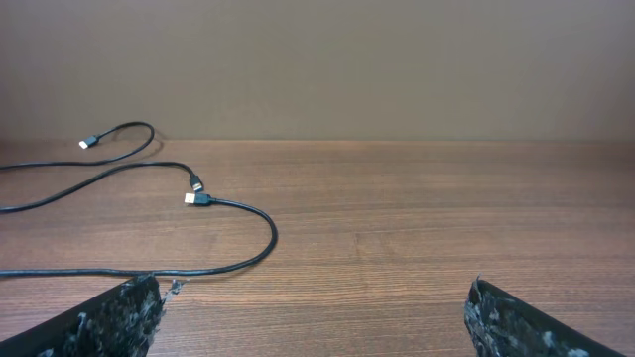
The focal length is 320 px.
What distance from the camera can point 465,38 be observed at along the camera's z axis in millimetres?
547

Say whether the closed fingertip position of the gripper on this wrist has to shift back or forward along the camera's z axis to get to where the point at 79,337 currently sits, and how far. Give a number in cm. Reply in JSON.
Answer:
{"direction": "back", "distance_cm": 3.2}

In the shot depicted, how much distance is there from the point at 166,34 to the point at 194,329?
0.465 m

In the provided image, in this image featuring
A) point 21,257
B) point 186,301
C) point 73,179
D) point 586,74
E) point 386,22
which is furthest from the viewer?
point 586,74

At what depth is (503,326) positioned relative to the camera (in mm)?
78

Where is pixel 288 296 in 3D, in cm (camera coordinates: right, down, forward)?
(-2.8, 11.0, 30.3)

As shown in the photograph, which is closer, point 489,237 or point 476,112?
point 489,237

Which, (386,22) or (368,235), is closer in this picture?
(368,235)

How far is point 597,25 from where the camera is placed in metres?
0.546

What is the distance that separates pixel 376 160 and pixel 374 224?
0.180 meters

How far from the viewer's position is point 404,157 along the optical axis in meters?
0.569

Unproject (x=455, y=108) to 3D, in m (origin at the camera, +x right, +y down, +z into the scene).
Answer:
(0.263, -0.136, 0.613)

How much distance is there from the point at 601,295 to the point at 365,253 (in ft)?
0.768

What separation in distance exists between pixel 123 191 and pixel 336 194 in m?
0.298

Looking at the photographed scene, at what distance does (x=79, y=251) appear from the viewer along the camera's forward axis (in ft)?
1.126

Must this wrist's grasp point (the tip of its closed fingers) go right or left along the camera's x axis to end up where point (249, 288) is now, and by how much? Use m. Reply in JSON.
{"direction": "left", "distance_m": 0.065}

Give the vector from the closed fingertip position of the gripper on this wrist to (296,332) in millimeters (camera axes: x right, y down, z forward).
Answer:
(-18, 95, 175)

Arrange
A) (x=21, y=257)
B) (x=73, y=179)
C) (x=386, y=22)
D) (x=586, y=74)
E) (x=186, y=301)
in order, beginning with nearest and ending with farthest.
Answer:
(x=186, y=301), (x=21, y=257), (x=73, y=179), (x=386, y=22), (x=586, y=74)

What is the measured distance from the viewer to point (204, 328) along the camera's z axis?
271 mm

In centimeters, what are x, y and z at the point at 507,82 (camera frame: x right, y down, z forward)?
(35.0, -17.9, 59.1)

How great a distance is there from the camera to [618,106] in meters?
0.627

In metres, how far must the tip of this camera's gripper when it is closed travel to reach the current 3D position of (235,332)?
0.209

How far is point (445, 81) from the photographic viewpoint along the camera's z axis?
58.5 centimetres

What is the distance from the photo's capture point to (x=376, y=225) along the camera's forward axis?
401mm

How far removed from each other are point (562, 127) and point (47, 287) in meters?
0.852

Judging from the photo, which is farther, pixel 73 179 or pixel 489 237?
pixel 73 179

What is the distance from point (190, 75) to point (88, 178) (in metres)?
0.231
